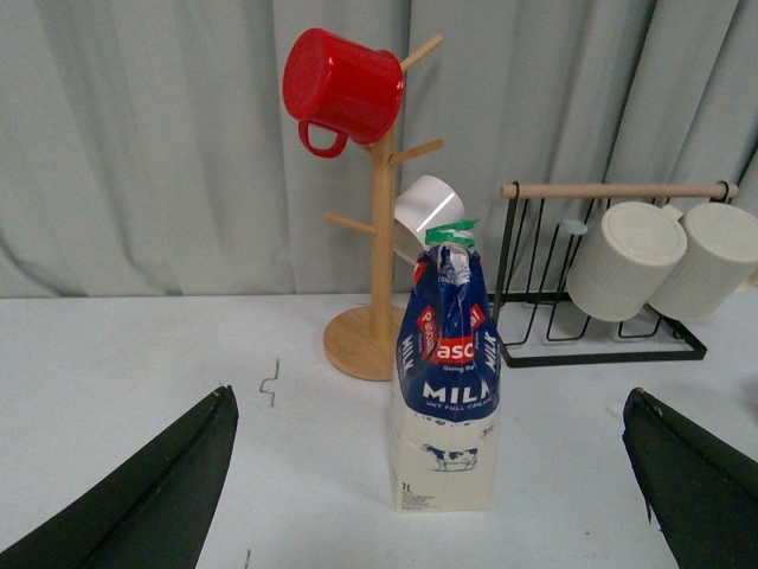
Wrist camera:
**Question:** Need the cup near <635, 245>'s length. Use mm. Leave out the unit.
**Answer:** 123

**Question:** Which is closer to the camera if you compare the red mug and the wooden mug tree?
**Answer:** red mug

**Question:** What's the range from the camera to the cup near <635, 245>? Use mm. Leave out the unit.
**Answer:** 409

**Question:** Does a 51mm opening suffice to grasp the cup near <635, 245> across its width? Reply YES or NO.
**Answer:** NO

